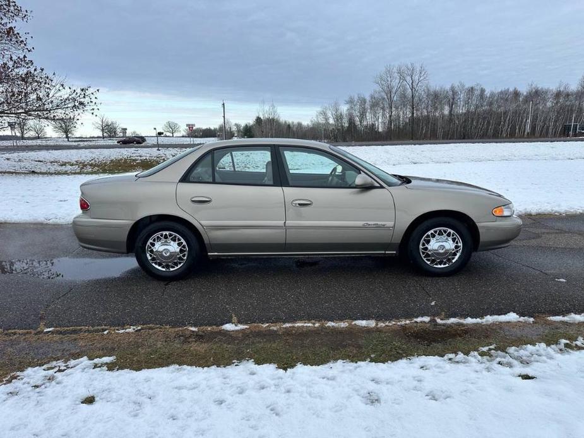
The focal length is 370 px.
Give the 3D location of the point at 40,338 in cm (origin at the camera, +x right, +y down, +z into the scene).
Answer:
(-213, 101, 314)

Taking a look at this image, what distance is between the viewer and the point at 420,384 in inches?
94.0

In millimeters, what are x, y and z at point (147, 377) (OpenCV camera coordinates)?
(-979, 1076, 2516)

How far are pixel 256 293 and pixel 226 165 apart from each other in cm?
154

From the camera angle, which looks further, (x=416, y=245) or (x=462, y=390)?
(x=416, y=245)

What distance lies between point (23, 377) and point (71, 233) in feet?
15.1

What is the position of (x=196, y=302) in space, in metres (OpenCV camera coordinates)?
(-0.98, 0.86, 3.80)

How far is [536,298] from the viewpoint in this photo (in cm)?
379

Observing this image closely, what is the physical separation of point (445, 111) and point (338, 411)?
7531cm

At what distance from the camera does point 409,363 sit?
2650mm

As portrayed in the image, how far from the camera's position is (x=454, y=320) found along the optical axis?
337 centimetres

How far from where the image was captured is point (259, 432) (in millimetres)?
1985

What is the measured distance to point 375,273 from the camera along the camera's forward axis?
15.0 feet

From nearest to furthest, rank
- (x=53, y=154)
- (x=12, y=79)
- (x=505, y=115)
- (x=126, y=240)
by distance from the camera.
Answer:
1. (x=126, y=240)
2. (x=12, y=79)
3. (x=53, y=154)
4. (x=505, y=115)

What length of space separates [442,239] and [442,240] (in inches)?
0.6

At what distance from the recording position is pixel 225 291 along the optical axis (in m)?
4.08

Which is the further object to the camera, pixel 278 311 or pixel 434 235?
pixel 434 235

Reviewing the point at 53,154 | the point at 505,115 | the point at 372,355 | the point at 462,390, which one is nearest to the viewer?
the point at 462,390

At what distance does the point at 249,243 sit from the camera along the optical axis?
13.9ft

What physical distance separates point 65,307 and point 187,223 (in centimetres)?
146

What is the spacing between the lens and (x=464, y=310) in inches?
140

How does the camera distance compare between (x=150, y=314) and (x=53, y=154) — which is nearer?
(x=150, y=314)

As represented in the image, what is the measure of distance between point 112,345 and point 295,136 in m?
65.1
